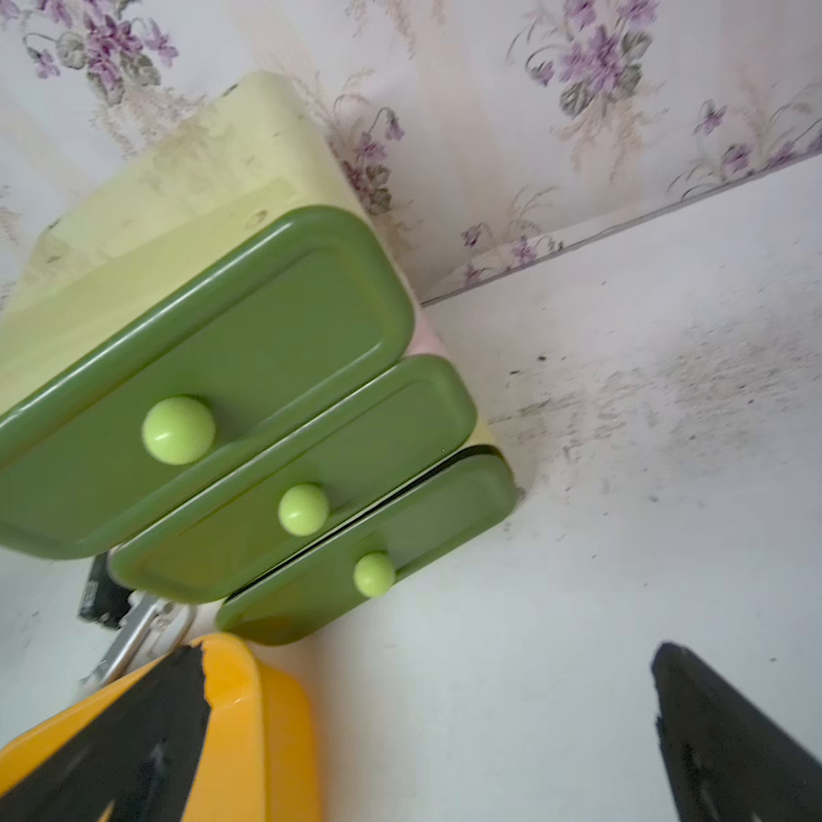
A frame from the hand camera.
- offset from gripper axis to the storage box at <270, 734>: 8 cm to the left / 16 cm down.
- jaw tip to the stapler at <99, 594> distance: 42 cm.
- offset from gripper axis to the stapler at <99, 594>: 28 cm to the left / 22 cm down.
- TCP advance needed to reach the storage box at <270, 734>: 8 cm.
